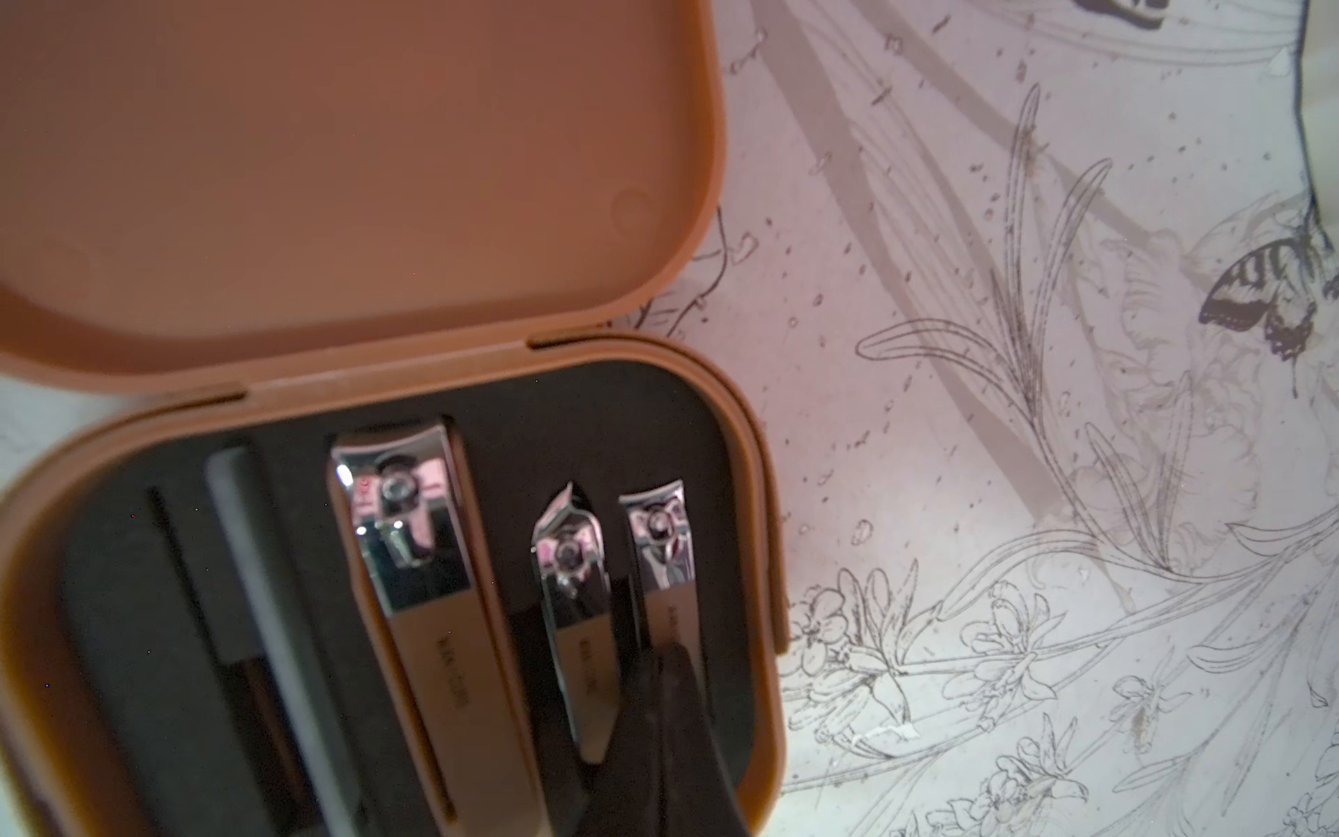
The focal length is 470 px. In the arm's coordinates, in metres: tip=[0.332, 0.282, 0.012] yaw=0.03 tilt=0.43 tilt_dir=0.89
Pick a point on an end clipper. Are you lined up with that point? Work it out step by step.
End clipper: pixel (662, 551)
Spot straight below the gripper: (650, 648)
Gap right in the picture ~ -0.001 m
Gap up in the picture ~ 0.027 m
Picture right, in the arm's axes = (cos(yaw), sin(yaw)) = (cos(0.03), sin(0.03)) = (1.000, 0.030)
Picture up, in the arm's axes = (-sin(yaw), cos(yaw)) = (-0.030, 1.000)
Move = gap right * picture right + gap up * picture up = -0.001 * (1.000, 0.030) + 0.027 * (-0.030, 1.000) = (-0.002, 0.027) m
Target = tip + move = (0.332, 0.282) + (-0.002, 0.027) = (0.330, 0.309) m
Distance to move = sqrt((-0.002)**2 + 0.027**2) = 0.027 m
Lined up (within 0.02 m)? 0.027 >= 0.02, so no
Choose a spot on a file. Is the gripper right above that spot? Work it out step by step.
File: pixel (254, 551)
Spot straight below the gripper: (650, 648)
Gap right in the picture ~ -0.064 m
Gap up in the picture ~ 0.034 m
Picture right, in the arm's axes = (cos(yaw), sin(yaw)) = (cos(0.03), sin(0.03)) = (1.000, 0.030)
Picture up, in the arm's axes = (-sin(yaw), cos(yaw)) = (-0.030, 1.000)
Move = gap right * picture right + gap up * picture up = -0.064 * (1.000, 0.030) + 0.034 * (-0.030, 1.000) = (-0.065, 0.032) m
Target = tip + move = (0.332, 0.282) + (-0.065, 0.032) = (0.267, 0.314) m
Distance to move = sqrt((-0.065)**2 + 0.032**2) = 0.072 m
Lined up (within 0.02 m)? 0.072 >= 0.02, so no
